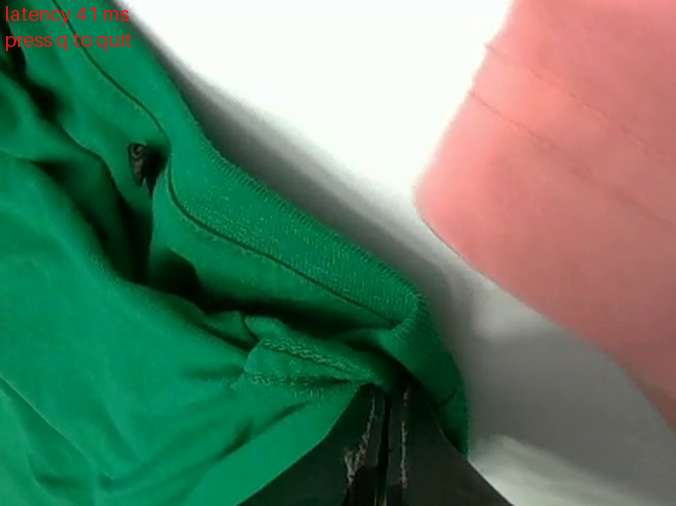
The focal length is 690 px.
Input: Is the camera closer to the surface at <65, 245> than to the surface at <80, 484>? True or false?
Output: True.
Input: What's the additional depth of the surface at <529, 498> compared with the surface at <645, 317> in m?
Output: 0.036
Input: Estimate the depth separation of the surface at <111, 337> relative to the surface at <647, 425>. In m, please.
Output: 0.084
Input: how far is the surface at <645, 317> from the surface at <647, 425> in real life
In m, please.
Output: 0.024
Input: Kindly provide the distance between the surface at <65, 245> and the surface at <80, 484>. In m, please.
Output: 0.099
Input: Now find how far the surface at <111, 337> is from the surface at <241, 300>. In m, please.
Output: 0.053
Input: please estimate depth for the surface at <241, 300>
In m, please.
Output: 0.168
